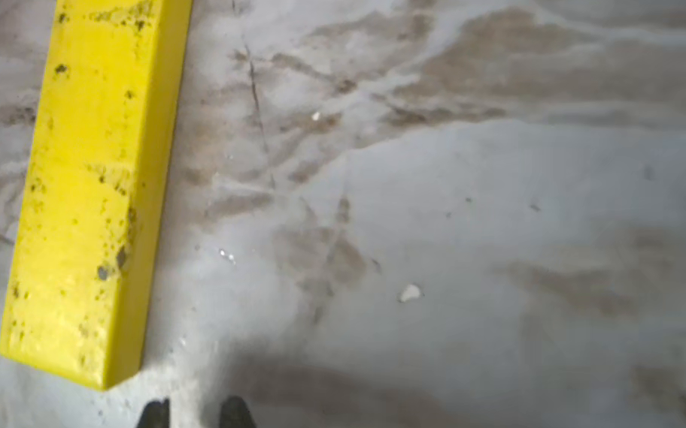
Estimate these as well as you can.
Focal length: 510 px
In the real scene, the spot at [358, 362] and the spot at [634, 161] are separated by 0.06 metres, point to point.
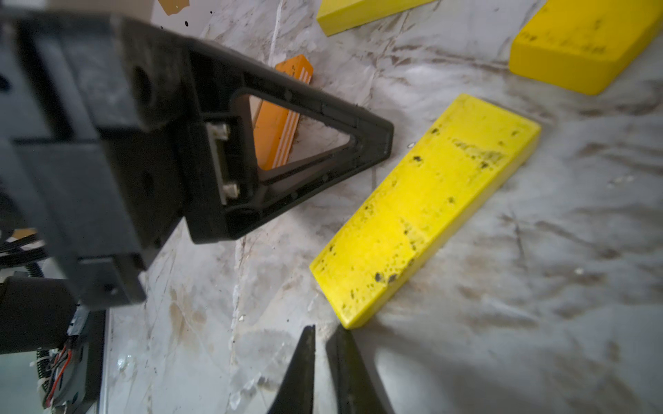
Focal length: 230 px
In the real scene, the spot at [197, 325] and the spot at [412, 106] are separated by 0.18 metres, point to point.
